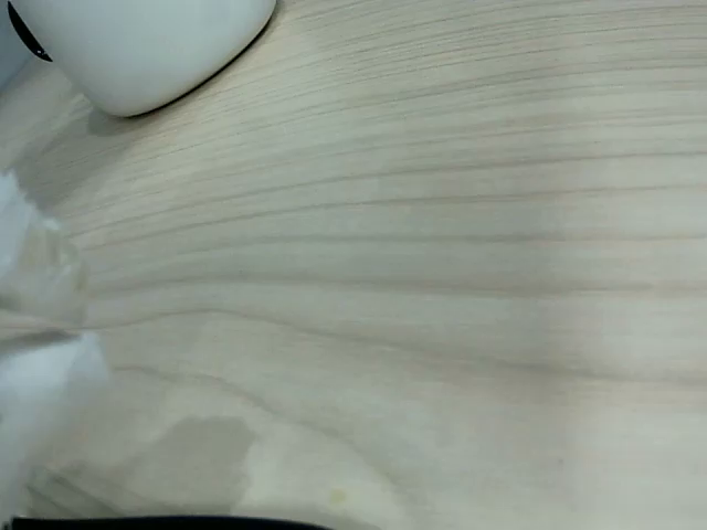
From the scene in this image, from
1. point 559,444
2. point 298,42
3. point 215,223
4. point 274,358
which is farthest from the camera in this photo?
point 298,42

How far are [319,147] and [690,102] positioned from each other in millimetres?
79

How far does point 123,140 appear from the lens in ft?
0.65

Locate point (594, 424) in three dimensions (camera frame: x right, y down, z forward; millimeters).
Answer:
(26, 18, 75)

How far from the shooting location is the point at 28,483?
11.3cm

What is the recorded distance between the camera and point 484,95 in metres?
0.13

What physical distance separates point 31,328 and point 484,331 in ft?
0.40

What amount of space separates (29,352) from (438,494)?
114mm

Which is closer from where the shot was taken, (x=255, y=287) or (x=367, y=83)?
(x=255, y=287)

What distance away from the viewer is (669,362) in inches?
2.95

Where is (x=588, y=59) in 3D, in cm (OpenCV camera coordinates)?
(4.1, -4.5, 12.1)

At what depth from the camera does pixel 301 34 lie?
0.19m

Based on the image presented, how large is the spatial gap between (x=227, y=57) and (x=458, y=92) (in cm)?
9.2

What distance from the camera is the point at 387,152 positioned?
5.00 inches

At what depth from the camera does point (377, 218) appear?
0.12m

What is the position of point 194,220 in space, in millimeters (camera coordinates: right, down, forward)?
(-43, -14, 143)

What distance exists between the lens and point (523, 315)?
9.0 centimetres

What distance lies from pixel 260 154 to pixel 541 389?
9.4 centimetres

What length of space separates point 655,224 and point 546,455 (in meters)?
0.04

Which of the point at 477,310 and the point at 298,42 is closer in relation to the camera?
the point at 477,310

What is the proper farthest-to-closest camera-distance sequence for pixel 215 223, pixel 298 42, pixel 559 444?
pixel 298 42 → pixel 215 223 → pixel 559 444

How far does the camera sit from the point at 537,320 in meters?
0.09

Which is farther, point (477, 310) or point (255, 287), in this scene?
point (255, 287)
